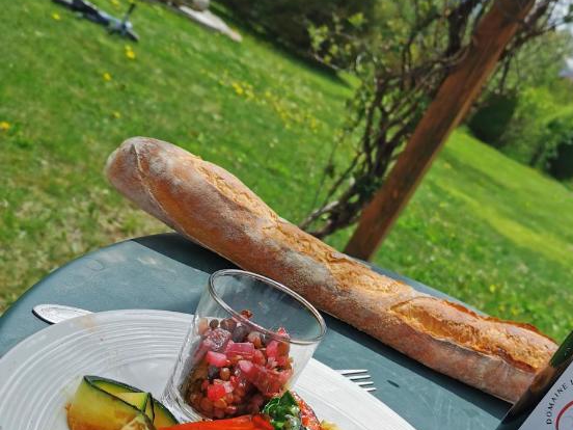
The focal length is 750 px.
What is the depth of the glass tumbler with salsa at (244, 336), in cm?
36.8
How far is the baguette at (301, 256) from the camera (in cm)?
56.3
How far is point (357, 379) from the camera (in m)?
0.505
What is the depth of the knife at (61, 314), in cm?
39.2
